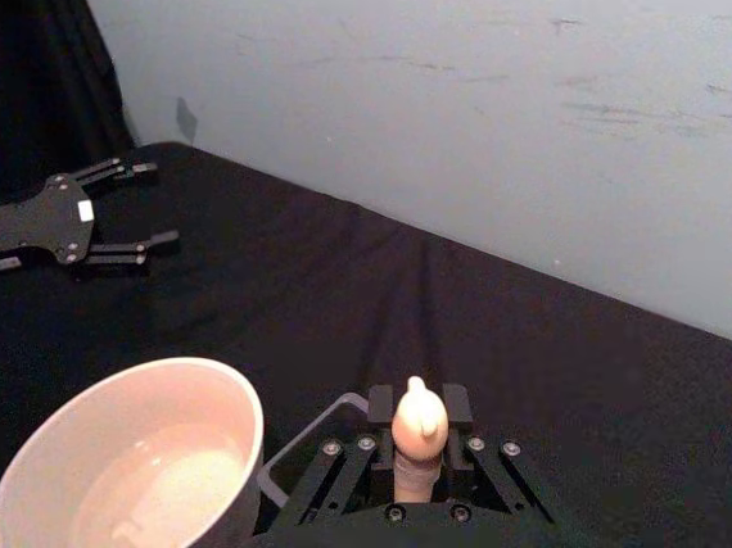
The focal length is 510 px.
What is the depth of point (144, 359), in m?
0.417
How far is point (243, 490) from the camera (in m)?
0.242
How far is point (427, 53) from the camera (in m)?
0.447
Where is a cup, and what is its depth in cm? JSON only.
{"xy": [149, 458], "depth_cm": 31.6}
